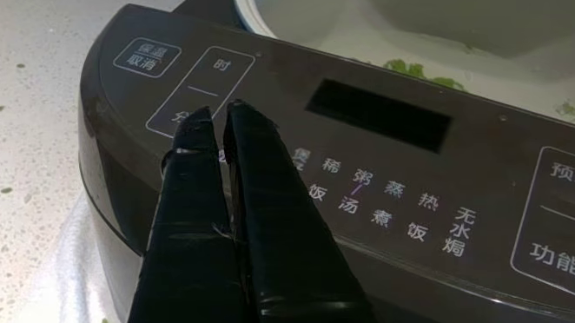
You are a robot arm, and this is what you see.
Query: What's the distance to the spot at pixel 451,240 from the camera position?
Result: 0.151 m
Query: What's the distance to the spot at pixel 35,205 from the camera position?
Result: 0.384 m
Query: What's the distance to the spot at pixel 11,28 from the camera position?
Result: 0.542 m
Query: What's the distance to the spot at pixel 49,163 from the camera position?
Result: 0.414 m
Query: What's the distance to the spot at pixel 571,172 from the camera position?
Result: 0.168 m
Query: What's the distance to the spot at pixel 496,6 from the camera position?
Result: 0.413 m
